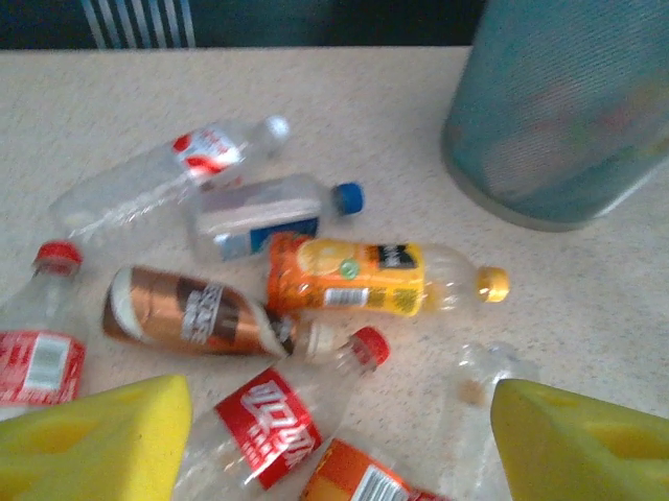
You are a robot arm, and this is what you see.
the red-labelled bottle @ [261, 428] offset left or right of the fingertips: Left by 1.8 inches.
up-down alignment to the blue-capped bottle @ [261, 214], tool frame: Down by 2.3 inches.
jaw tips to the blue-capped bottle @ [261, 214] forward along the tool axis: 10.0 inches.
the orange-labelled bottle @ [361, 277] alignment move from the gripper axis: Right by 0.6 inches / down by 3.5 inches.
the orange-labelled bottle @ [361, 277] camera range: 12.4 inches.
